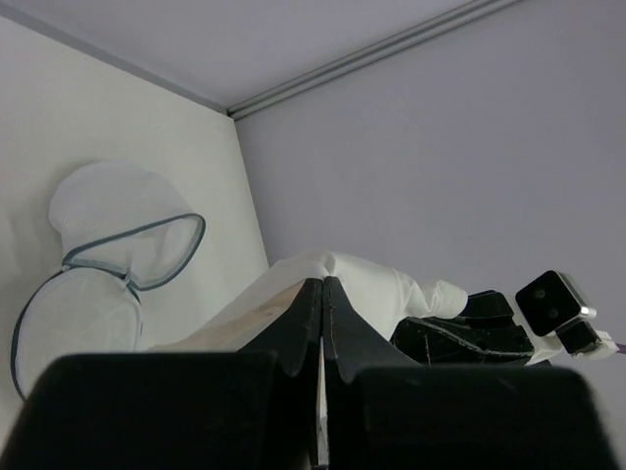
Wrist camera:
camera range to point x=147, y=209 (cm): 50.3
point x=555, y=243 range from camera (cm): 73.9
farther object (point x=58, y=317 | point x=66, y=457): point x=58, y=317
depth reading for point x=581, y=236 (cm): 72.2
lens-to-point x=62, y=268 distance (cm): 42.0
